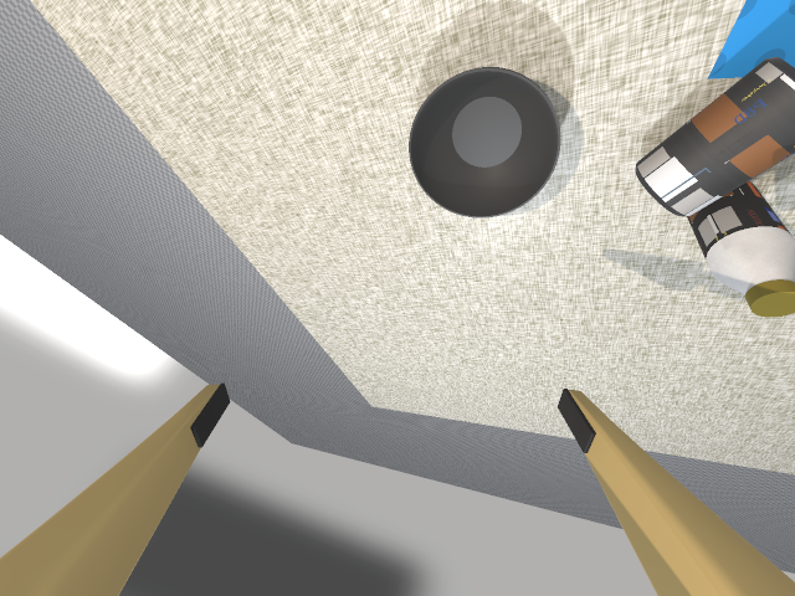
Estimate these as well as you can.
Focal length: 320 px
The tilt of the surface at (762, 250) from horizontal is 65°.
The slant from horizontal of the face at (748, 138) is 23°.
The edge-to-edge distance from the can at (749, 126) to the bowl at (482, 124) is 7.8 cm.
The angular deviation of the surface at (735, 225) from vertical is 0°.
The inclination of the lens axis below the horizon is 38°.
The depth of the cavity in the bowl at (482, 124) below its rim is 5.3 cm.
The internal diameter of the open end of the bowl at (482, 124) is 15.1 cm.
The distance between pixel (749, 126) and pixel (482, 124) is 22.1 cm.
